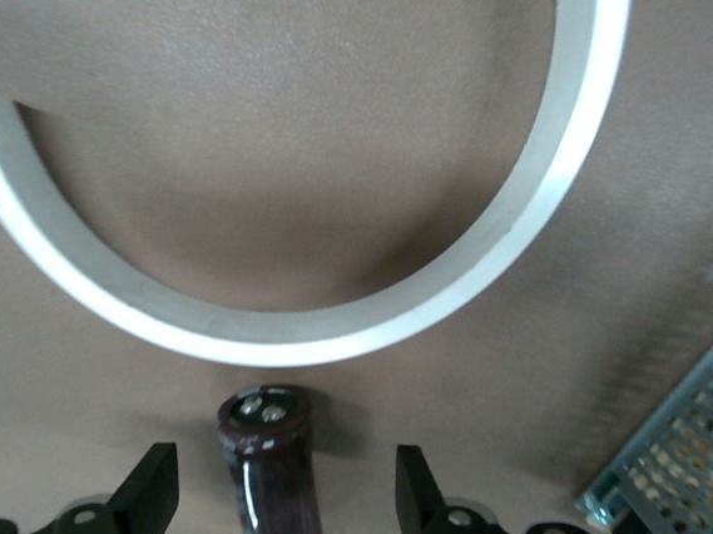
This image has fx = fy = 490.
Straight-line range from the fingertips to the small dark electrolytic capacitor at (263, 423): 3.0 cm.
